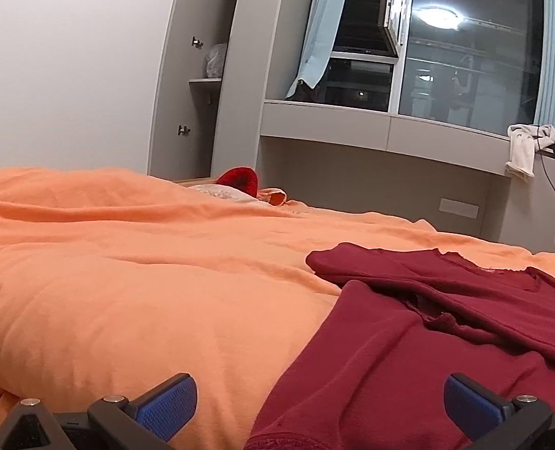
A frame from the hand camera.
### Work out how far the surface at (90, 255) is from the camera's viewpoint.
36.1 cm

### Pick the nearer of the surface at (142, 243) and the surface at (370, 43).
the surface at (142, 243)

### The surface at (424, 91) — depth?
239.2 cm

### Find the depth of the surface at (468, 424).
10.2 cm

### If I'm looking through this camera, how far away is the surface at (226, 439)?
16.6 cm

### What depth does the camera see the surface at (0, 299) at?
23.6 cm

### Measure how far the surface at (370, 43) and the surface at (90, 255) are from each other.
250.7 cm

